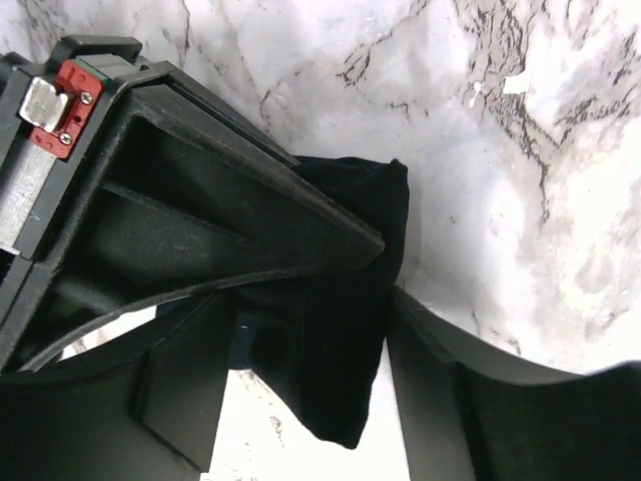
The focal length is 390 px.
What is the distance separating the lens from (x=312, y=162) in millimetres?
131

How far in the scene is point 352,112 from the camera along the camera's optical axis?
137 millimetres

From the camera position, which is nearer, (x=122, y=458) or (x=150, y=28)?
(x=122, y=458)

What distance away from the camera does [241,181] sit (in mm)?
105

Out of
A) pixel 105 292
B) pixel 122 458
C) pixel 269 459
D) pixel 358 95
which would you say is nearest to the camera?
pixel 122 458

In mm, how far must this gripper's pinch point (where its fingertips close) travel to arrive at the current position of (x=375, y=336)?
31

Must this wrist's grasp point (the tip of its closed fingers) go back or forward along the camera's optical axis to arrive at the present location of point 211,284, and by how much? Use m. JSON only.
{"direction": "back", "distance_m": 0.031}

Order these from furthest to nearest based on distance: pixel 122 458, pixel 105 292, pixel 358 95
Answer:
pixel 358 95, pixel 105 292, pixel 122 458

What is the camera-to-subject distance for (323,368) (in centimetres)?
13.3

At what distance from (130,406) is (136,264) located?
55mm

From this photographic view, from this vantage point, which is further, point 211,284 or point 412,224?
point 412,224

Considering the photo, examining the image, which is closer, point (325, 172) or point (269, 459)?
point (325, 172)

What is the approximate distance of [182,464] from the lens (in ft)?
0.30

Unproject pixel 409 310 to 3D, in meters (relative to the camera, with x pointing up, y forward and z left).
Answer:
(-0.018, 0.108, -0.024)

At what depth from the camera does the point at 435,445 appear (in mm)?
75

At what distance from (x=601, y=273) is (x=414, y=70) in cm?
9.0

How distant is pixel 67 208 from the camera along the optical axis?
0.294 ft

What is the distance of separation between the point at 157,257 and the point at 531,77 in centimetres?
12.1

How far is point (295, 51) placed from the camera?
5.39 inches

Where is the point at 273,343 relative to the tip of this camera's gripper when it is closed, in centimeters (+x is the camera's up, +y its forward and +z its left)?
(-1.9, 0.1, 1.2)

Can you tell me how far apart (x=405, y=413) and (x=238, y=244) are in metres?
0.07

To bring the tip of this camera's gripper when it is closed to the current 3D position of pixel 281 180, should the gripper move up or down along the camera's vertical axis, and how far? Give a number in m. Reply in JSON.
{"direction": "up", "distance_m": 0.036}

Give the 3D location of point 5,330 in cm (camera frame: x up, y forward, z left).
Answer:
(-2.2, 10.1, 8.3)

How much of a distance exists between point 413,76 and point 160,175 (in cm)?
8.4

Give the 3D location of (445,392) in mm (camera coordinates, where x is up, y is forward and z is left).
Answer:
(-26, 68, -21)

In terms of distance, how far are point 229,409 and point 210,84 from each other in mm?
165

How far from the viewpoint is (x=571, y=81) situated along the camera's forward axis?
0.368ft
